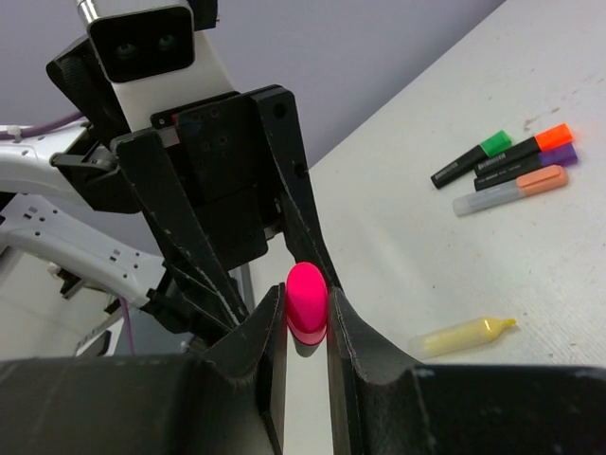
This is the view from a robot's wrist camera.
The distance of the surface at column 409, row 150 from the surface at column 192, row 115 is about four hundred seventy millimetres.
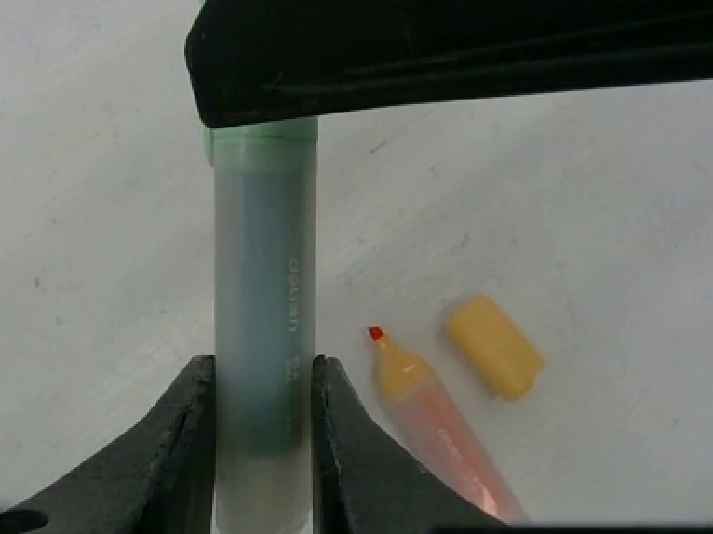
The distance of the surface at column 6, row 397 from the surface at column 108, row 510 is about two hundred twenty-three millimetres.
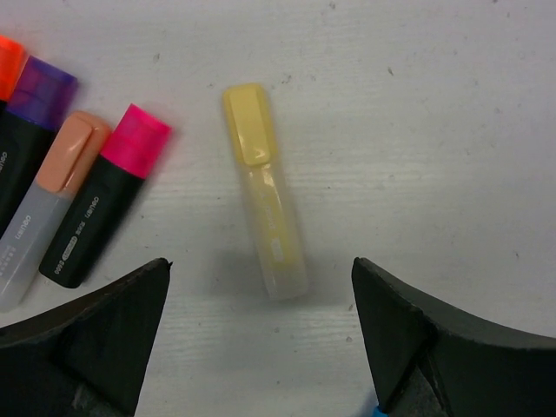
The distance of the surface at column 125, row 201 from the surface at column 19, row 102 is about seventy-six millimetres.
